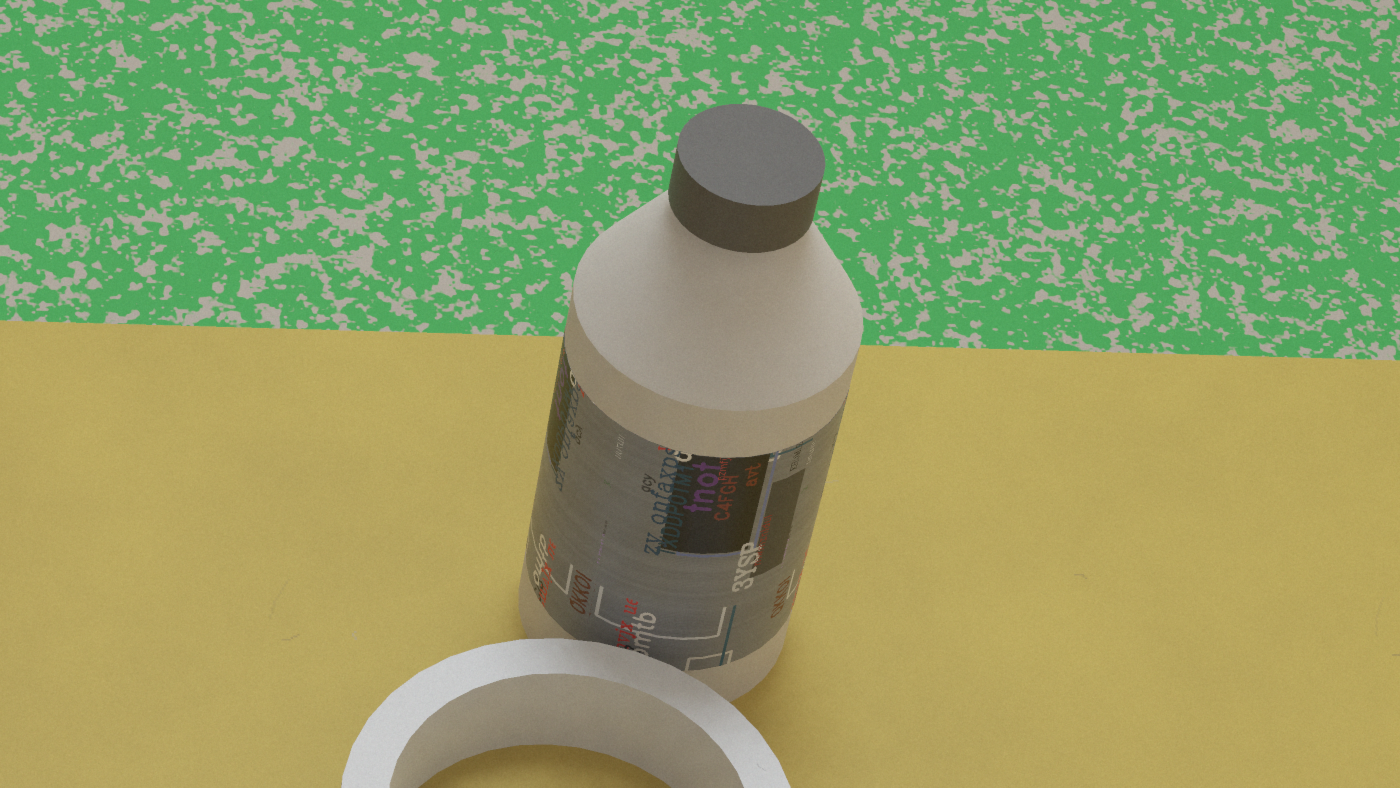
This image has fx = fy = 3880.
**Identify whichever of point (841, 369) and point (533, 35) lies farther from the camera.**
point (533, 35)

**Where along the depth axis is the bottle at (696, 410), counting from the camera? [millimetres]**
786 millimeters

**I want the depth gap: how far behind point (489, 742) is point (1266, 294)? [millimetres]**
1385 millimeters

